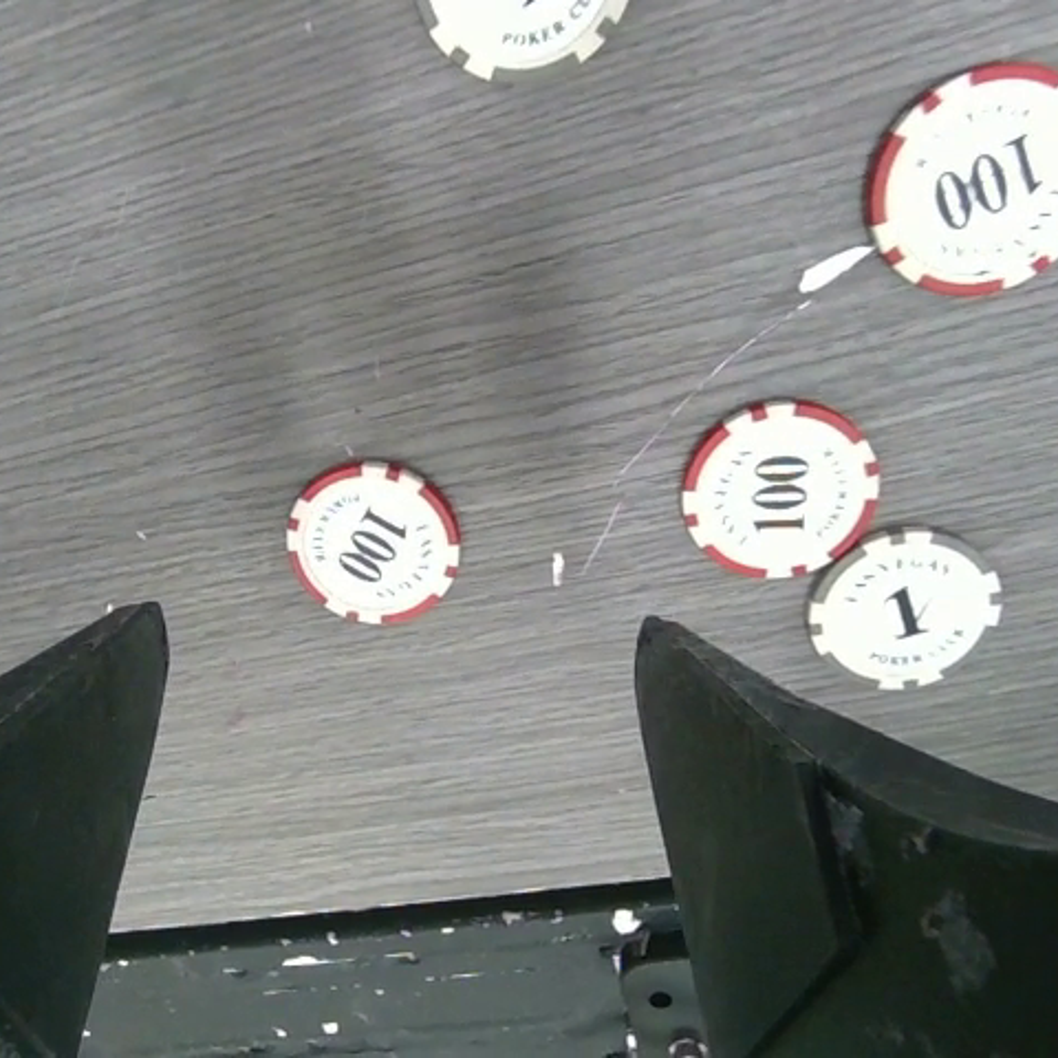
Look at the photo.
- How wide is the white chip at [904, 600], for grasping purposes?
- 37mm
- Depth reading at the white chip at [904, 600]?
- 208mm
